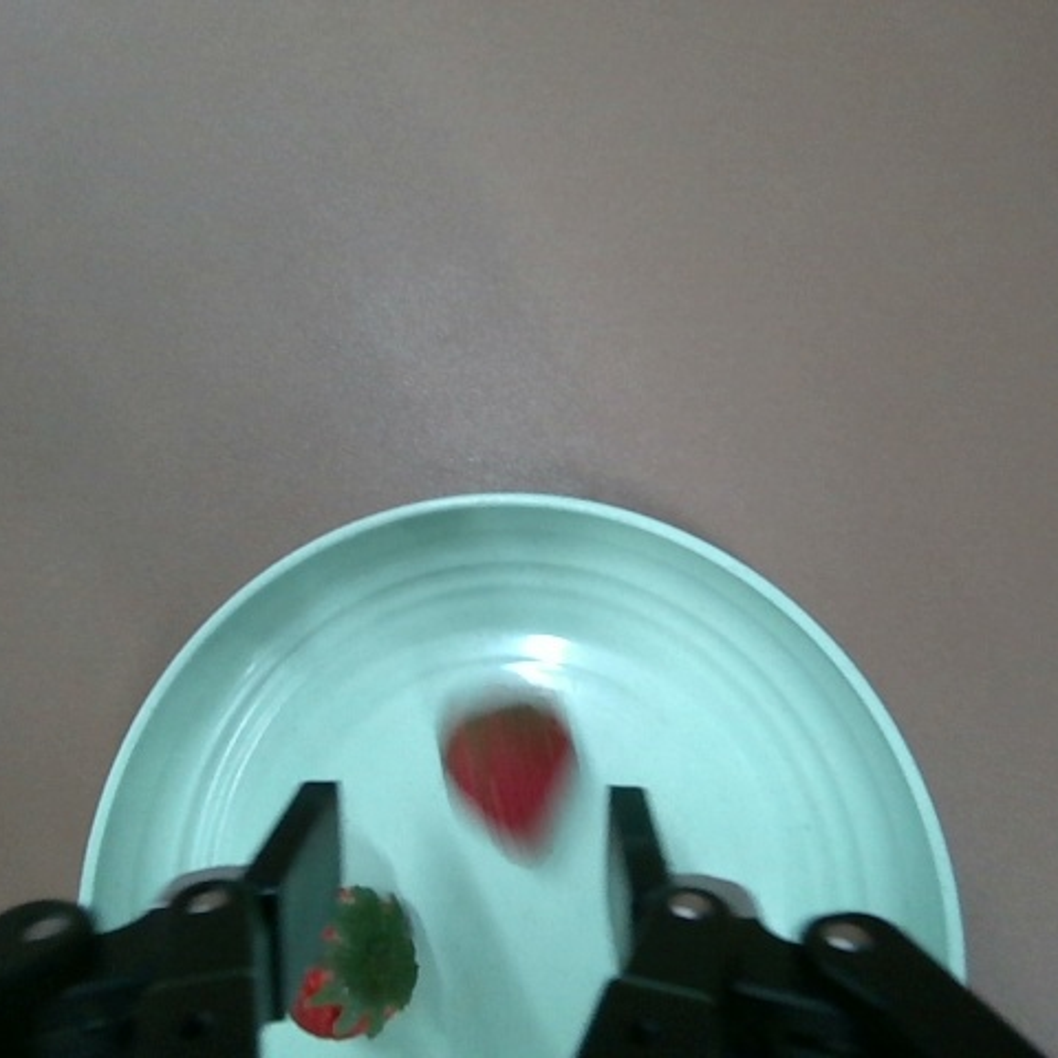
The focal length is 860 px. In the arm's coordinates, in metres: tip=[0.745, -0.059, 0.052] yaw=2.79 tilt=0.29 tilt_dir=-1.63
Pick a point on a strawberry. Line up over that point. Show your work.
Strawberry: pixel (510, 759)
Going straight down, the gripper lands at: (499, 827)
Error right in the image ≈ 0.003 m
Error up in the image ≈ 0.016 m
Image right, in the arm's axes = (cos(yaw), sin(yaw)) = (cos(2.79), sin(2.79)) = (-0.939, 0.344)
Image up, in the arm's axes = (-sin(yaw), cos(yaw)) = (-0.344, -0.939)
Move = error right × image right + error up × image up = 0.003 × (-0.939, 0.344) + 0.016 × (-0.344, -0.939) = (-0.008, -0.014) m
New position = tip + move = (0.745, -0.059) + (-0.008, -0.014) = (0.737, -0.073) m
Length of the move = √((-0.008)² + (-0.014)²) = 0.016 m
Lined up already (within 0.02 m)? 0.016 < 0.02, so yes
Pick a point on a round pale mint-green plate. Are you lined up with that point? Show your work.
Round pale mint-green plate: pixel (706, 695)
Going straight down, the gripper lands at: (499, 827)
Error right in the image ≈ 0.052 m
Error up in the image ≈ 0.031 m
Image right, in the arm's axes = (cos(yaw), sin(yaw)) = (cos(2.79), sin(2.79)) = (-0.939, 0.344)
Image up, in the arm's axes = (-sin(yaw), cos(yaw)) = (-0.344, -0.939)
Move = error right × image right + error up × image up = 0.052 × (-0.939, 0.344) + 0.031 × (-0.344, -0.939) = (-0.059, -0.011) m
New position = tip + move = (0.745, -0.059) + (-0.059, -0.011) = (0.686, -0.070) m
Length of the move = √((-0.059)² + (-0.011)²) = 0.060 m
Lined up (within 0.02 m)? 0.060 ≥ 0.02, so no
